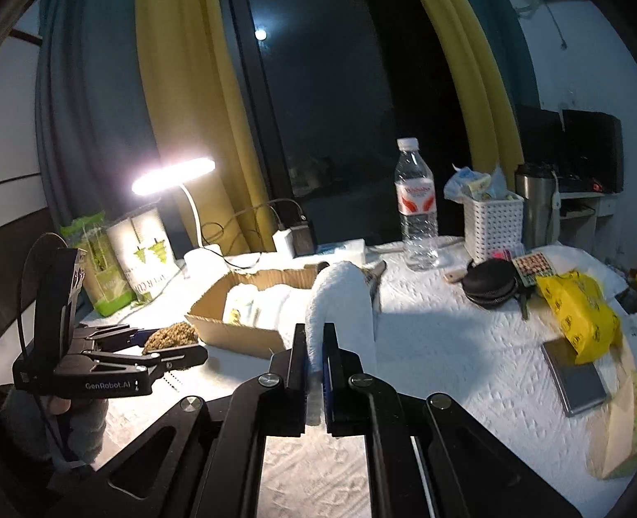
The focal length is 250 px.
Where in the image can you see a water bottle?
(416, 208)

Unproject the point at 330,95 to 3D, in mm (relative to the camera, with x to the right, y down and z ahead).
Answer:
(45, -580, 773)

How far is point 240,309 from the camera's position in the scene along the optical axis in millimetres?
346

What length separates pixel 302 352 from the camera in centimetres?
9.7

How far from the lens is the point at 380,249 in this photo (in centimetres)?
53.6

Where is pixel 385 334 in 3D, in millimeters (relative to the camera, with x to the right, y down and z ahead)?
(86, 95, 307)

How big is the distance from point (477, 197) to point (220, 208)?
0.640 m

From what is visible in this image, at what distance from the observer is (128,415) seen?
22.3 centimetres

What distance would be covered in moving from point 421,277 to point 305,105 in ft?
2.370

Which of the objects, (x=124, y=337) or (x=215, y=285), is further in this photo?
(x=215, y=285)

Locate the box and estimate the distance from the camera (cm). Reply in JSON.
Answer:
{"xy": [234, 334], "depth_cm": 29.4}

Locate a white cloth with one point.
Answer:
[343,307]

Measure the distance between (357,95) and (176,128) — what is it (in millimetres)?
614

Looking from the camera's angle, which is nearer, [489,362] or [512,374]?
[512,374]

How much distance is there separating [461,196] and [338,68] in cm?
65.6

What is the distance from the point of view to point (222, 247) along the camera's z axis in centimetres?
71.1

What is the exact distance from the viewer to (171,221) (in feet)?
2.289

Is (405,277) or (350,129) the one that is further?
(350,129)

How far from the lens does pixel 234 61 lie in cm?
66.6

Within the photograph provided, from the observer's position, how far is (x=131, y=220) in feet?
1.568
